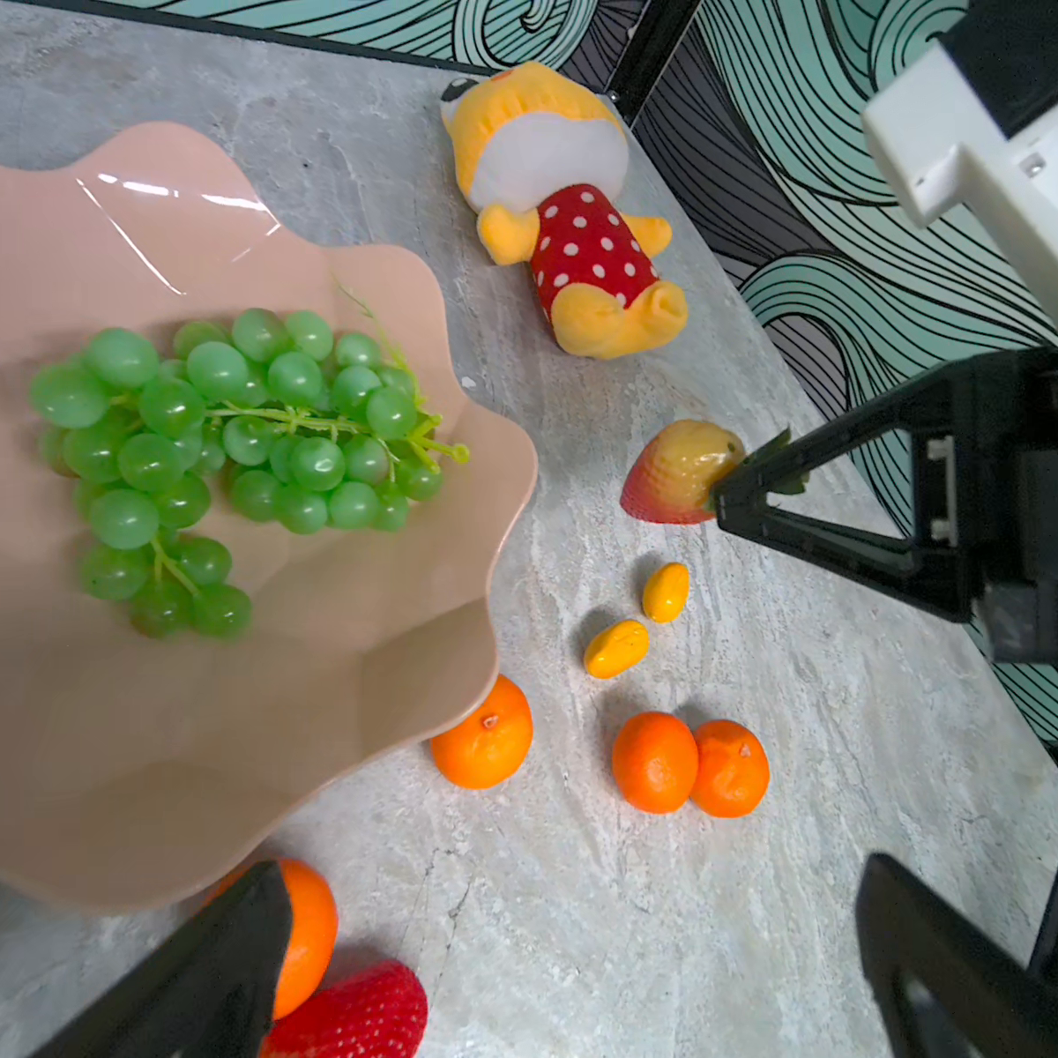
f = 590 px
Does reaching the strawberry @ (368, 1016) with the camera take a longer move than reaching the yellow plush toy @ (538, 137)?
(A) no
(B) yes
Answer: (A)
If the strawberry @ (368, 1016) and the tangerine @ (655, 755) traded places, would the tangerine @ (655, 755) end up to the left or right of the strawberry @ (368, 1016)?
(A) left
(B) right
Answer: (A)
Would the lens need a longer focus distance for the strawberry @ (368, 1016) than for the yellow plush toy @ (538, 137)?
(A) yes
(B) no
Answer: (B)
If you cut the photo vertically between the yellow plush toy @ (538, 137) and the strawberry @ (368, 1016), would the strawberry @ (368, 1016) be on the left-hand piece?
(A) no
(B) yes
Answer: (B)
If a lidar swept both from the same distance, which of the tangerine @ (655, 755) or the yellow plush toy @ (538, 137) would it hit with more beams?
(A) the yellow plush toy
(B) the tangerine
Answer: (A)
